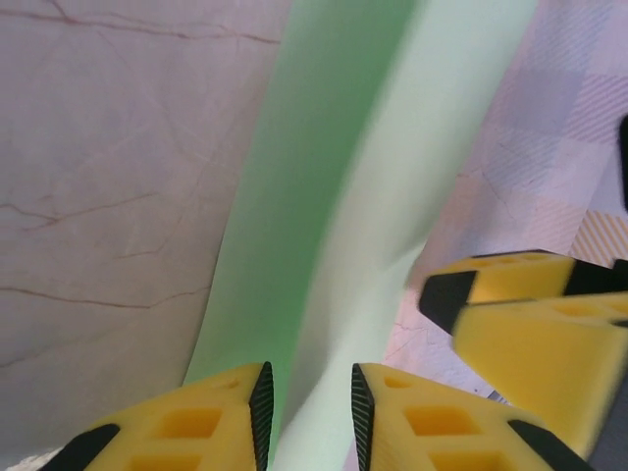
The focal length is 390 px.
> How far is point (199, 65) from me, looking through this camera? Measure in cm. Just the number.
6.8
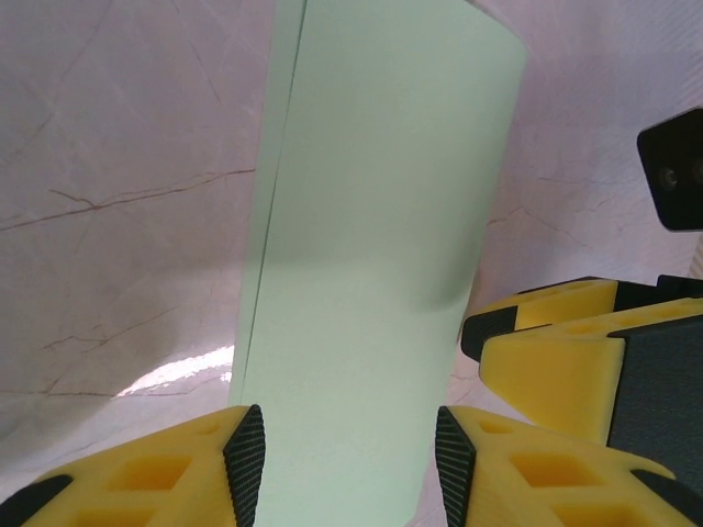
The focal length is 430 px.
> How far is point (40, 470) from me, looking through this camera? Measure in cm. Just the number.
9.1
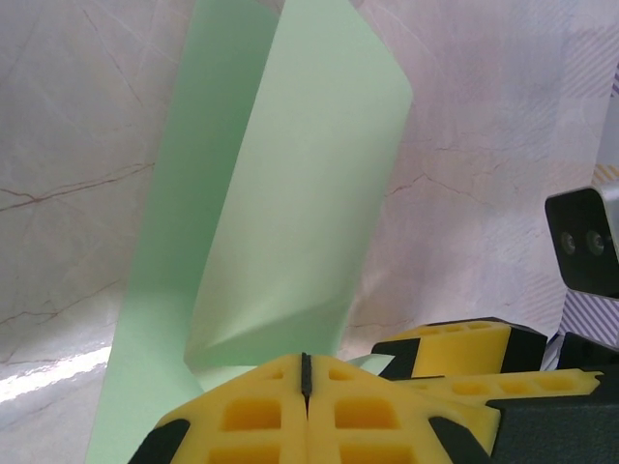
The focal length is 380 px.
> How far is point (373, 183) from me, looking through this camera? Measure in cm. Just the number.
17.1
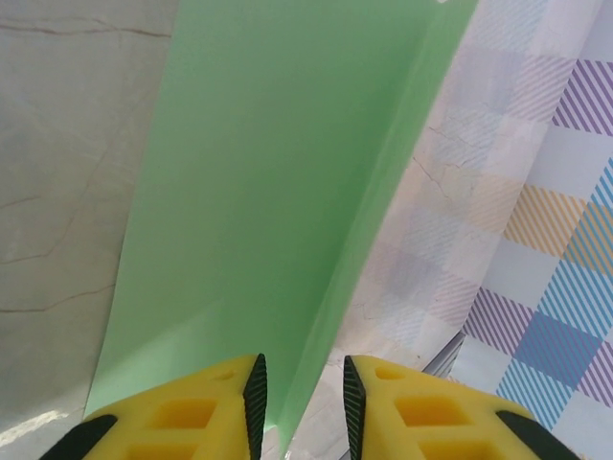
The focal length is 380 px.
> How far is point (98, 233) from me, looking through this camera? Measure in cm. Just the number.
7.7
